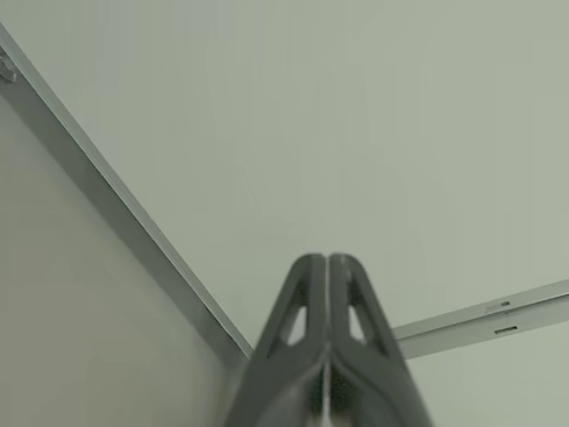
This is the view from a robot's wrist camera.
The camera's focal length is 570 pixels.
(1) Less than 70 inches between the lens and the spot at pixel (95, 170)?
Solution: Yep
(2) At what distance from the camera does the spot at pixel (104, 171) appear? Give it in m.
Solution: Approximately 0.729 meters
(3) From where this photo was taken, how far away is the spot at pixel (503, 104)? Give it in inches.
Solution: Approximately 25.0 inches
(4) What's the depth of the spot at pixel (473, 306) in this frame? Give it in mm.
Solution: Approximately 816 millimeters
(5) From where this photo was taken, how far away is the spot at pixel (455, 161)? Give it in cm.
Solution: Approximately 68.3 centimeters
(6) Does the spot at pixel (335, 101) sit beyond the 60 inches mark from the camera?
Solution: Nope
